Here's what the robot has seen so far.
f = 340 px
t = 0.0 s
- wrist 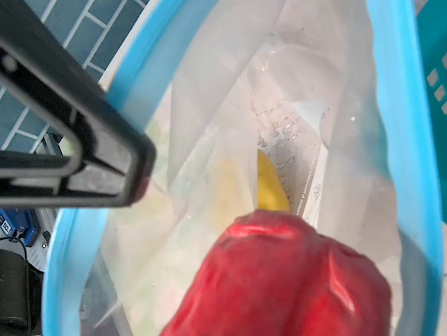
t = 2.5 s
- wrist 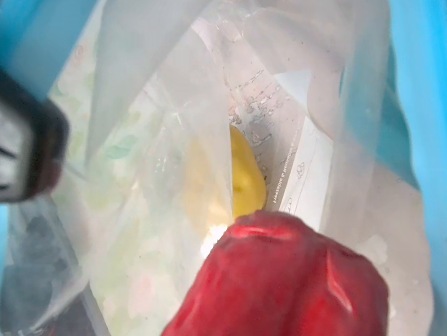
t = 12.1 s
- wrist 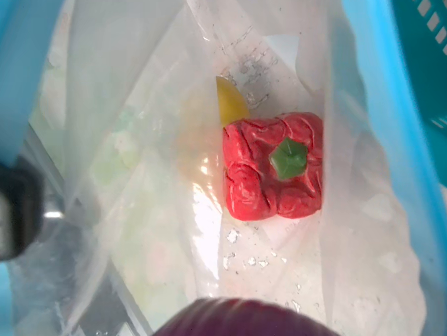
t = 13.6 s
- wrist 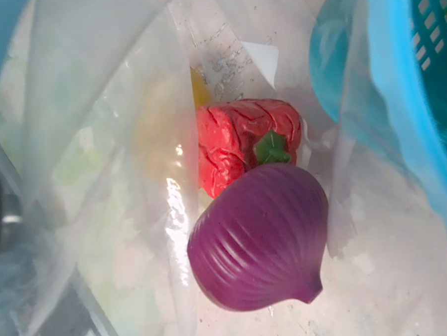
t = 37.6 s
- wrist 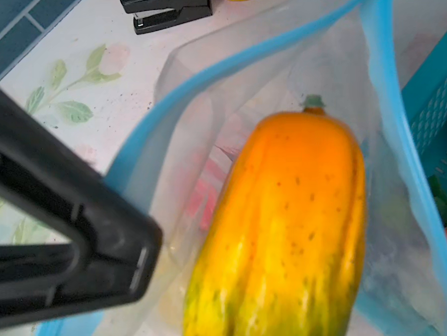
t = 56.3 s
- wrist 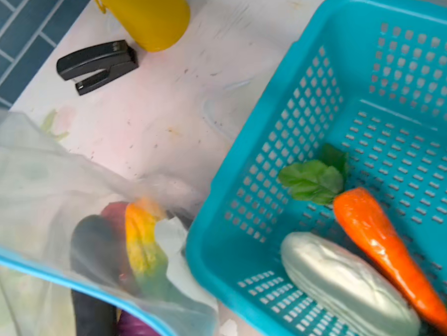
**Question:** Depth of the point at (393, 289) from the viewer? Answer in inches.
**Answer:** 10.3 inches

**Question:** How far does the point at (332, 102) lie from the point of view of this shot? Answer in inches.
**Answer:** 13.5 inches

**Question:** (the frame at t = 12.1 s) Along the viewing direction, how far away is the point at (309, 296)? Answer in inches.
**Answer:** 9.9 inches

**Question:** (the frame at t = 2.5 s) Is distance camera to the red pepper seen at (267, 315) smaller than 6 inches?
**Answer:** yes

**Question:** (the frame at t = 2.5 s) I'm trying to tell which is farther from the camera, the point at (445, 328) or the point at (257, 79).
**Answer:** the point at (257, 79)

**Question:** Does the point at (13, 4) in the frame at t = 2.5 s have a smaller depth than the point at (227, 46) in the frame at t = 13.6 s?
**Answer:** yes

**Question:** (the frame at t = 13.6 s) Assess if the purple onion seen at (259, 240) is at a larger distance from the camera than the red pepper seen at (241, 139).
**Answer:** no

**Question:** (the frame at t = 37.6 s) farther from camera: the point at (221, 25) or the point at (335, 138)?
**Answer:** the point at (221, 25)

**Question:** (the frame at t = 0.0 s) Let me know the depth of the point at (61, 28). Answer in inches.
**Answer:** 21.3 inches

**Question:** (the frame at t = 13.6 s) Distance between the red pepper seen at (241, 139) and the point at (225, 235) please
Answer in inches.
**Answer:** 2.7 inches

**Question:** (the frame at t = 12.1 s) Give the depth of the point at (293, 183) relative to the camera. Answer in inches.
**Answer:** 8.7 inches

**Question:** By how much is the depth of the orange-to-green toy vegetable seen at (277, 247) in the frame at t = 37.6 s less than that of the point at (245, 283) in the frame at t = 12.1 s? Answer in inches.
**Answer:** 8.6 inches

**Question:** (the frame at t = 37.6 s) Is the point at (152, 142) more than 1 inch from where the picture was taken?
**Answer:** yes

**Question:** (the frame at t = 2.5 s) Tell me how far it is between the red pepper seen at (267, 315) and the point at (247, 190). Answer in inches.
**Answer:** 7.8 inches

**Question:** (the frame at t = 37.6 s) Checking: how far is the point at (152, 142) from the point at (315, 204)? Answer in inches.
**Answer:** 1.5 inches

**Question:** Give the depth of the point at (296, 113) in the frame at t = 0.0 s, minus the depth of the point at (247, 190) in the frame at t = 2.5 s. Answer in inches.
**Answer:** 2.0 inches

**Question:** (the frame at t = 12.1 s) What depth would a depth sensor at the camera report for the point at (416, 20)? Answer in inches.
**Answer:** 5.9 inches

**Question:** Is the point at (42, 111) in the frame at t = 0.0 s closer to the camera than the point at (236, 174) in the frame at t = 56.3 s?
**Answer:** yes

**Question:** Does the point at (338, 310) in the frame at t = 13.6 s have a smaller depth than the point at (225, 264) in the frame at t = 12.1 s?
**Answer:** yes

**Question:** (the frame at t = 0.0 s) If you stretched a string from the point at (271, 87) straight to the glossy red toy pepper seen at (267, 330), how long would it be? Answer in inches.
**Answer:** 11.6 inches

